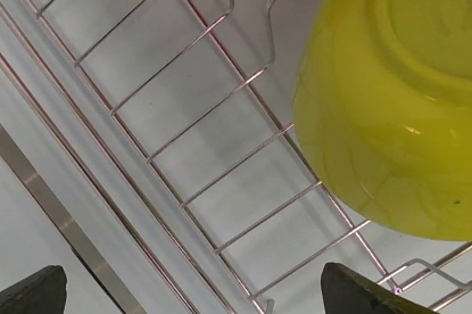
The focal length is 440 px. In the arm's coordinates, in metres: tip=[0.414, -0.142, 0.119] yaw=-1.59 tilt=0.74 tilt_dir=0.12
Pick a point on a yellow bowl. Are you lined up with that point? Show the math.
Yellow bowl: at (427, 92)
Spot straight below the gripper: (219, 225)
Gap right in the image ≈ 0.065 m
Gap up in the image ≈ 0.056 m
Image right, in the arm's axes = (cos(yaw), sin(yaw)) = (cos(-1.59), sin(-1.59)) = (-0.019, -1.000)
Image up, in the arm's axes = (-sin(yaw), cos(yaw)) = (1.000, -0.019)
Move = gap right × image right + gap up × image up = 0.065 × (-0.019, -1.000) + 0.056 × (1.000, -0.019) = (0.055, -0.066) m
Goal = tip + move = (0.414, -0.142) + (0.055, -0.066) = (0.469, -0.208) m
Length of the move = √(0.055² + (-0.066)²) = 0.086 m
Lined up (within 0.02 m)? 0.086 ≥ 0.02, so no
